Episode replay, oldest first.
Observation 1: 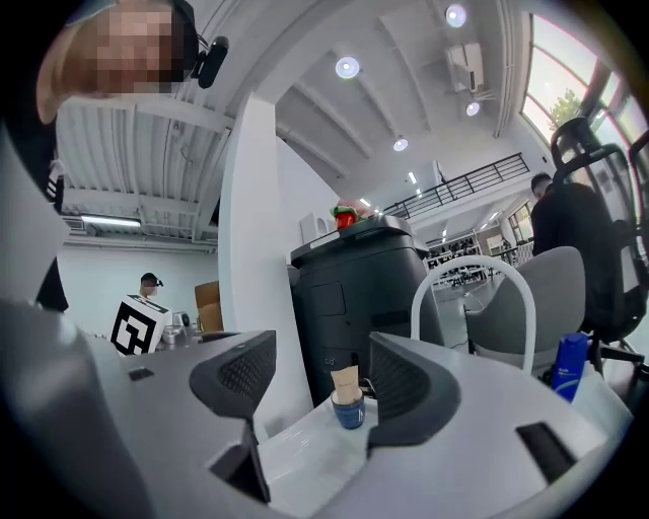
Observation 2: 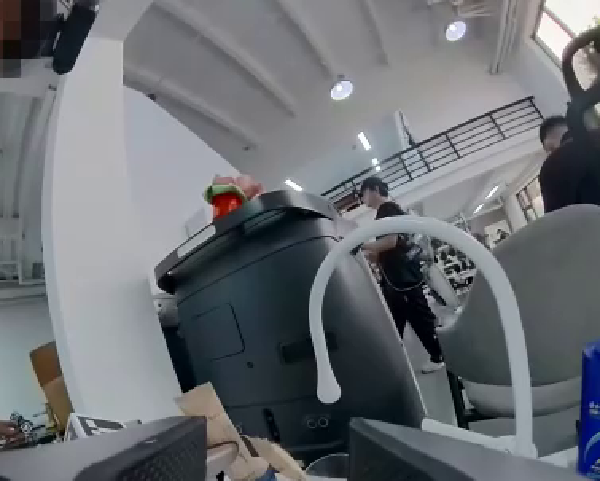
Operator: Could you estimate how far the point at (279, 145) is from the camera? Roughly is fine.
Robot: ~6.3 m
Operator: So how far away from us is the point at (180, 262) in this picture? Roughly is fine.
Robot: ~0.5 m
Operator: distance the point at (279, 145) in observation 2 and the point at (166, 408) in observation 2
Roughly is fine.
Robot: ~6.5 m
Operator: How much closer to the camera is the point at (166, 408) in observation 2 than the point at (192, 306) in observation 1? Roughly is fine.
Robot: 2.3 m
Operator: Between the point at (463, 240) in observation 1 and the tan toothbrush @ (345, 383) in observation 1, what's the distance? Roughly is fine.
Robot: ~6.5 m
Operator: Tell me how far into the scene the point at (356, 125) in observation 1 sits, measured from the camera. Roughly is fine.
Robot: ~3.9 m
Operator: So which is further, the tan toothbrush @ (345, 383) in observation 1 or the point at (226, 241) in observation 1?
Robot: The point at (226, 241) in observation 1
